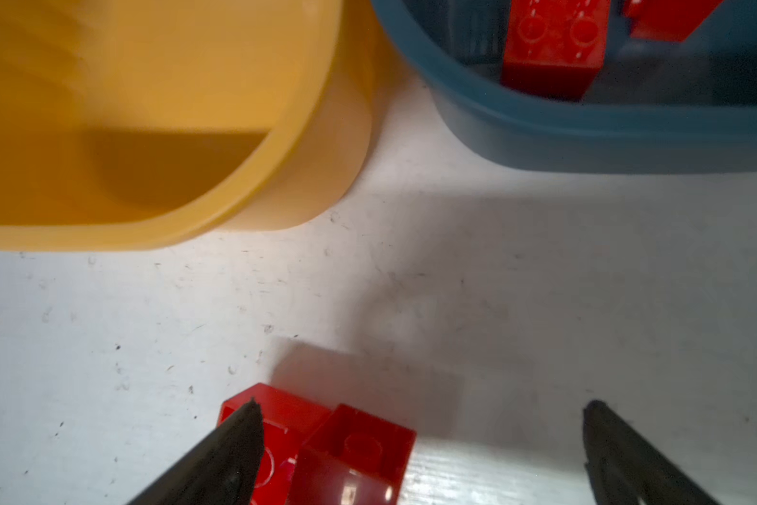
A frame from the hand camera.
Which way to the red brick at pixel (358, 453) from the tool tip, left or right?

left

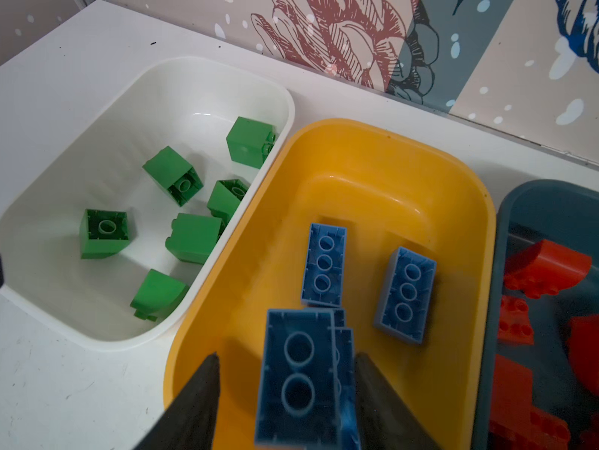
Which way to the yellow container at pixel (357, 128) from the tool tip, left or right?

right

